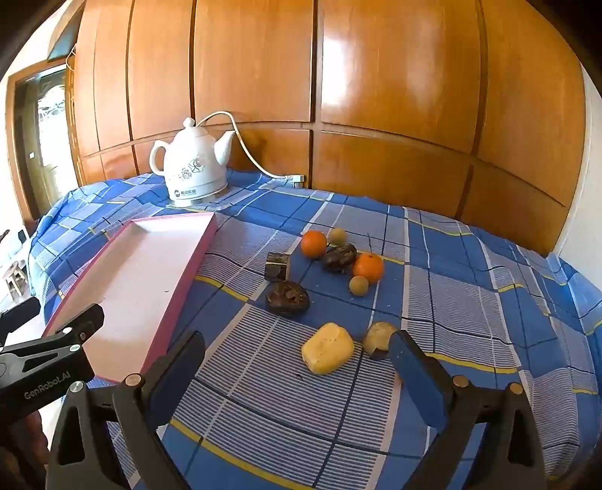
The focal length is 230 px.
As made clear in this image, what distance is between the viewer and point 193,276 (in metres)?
0.28

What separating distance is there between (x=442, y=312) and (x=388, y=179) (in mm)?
358

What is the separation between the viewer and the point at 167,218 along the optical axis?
36.3 cm

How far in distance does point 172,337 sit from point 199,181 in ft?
1.18

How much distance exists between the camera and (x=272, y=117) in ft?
1.62

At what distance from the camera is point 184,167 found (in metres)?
0.42

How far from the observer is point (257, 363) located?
195 mm

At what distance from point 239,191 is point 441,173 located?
0.48 m

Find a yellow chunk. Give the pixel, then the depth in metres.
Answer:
(329,346), 0.186 metres

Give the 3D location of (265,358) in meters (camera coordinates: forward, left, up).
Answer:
(0.199, 0.028, -0.088)

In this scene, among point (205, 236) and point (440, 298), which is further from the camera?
point (205, 236)

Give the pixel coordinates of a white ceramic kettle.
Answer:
[194,165]

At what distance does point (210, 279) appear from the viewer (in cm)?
27.5

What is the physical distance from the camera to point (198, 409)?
0.497 feet

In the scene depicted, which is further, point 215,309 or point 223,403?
point 215,309

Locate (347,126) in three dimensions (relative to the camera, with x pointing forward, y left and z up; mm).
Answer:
(456, -118, 314)

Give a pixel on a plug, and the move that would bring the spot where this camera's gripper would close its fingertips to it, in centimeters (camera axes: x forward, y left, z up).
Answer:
(295, 178), offset (41.4, 0.3, 24.3)

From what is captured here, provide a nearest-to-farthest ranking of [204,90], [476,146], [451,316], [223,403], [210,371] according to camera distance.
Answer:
[223,403]
[210,371]
[451,316]
[476,146]
[204,90]

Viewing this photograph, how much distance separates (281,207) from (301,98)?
28.0 centimetres

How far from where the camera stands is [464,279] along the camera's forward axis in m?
0.29

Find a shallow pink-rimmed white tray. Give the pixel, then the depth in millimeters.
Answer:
(205, 245), 319 millimeters
